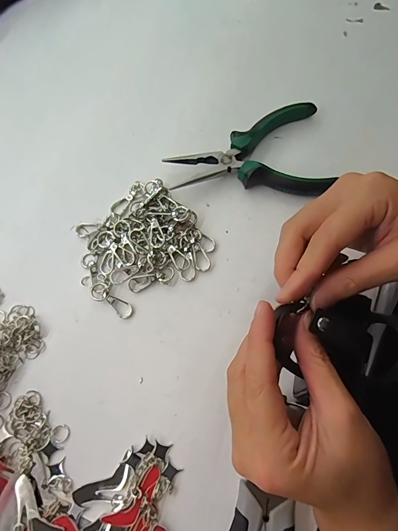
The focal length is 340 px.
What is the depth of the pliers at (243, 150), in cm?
31.4
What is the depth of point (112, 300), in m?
0.281
